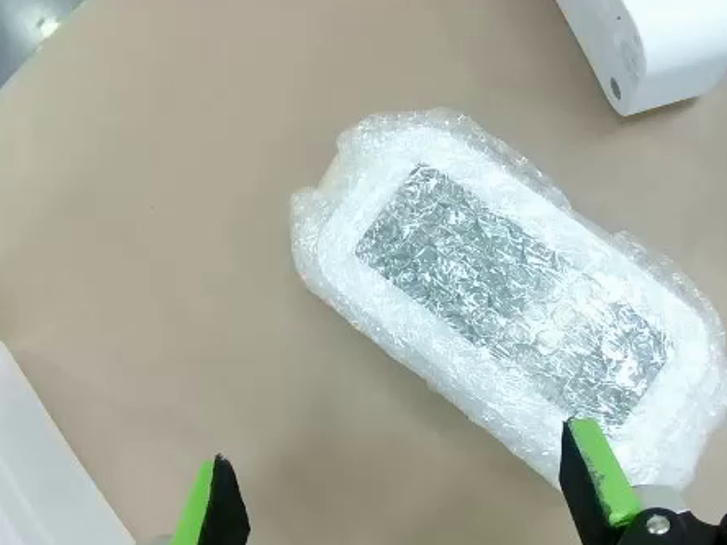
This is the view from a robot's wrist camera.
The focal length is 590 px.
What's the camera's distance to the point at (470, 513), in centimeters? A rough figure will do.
23 cm
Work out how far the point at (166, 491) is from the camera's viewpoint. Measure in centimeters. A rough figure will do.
26 cm
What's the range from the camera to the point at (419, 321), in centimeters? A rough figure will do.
20 cm
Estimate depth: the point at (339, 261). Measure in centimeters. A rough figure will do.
20 cm
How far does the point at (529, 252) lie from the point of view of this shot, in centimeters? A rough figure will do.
19 cm
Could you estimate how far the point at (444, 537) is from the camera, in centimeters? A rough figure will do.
23 cm
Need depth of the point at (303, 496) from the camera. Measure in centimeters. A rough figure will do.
25 cm
